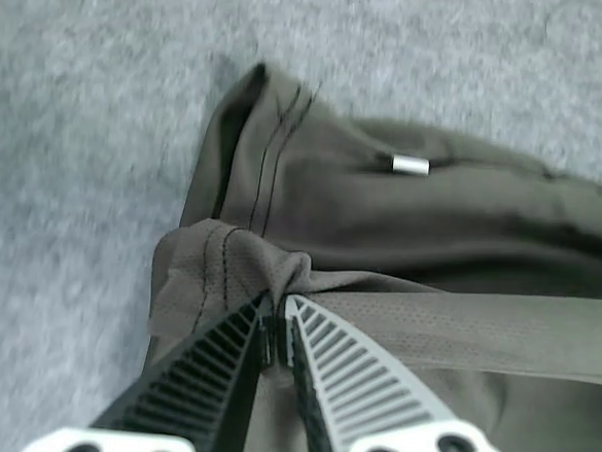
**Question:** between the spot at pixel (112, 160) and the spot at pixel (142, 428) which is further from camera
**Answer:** spot at pixel (112, 160)

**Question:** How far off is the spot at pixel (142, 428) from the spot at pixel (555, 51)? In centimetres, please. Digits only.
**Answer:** 19.8

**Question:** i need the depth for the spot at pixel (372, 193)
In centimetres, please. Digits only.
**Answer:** 16.8

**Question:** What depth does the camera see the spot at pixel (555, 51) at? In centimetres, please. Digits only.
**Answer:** 18.9

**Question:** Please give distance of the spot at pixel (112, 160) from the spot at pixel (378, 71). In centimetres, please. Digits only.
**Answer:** 10.7

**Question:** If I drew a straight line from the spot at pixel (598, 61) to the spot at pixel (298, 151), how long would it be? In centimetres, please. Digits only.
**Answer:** 12.9

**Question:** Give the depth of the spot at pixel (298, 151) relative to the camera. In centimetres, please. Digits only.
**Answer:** 16.9

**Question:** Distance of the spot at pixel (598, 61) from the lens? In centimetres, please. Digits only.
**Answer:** 19.1

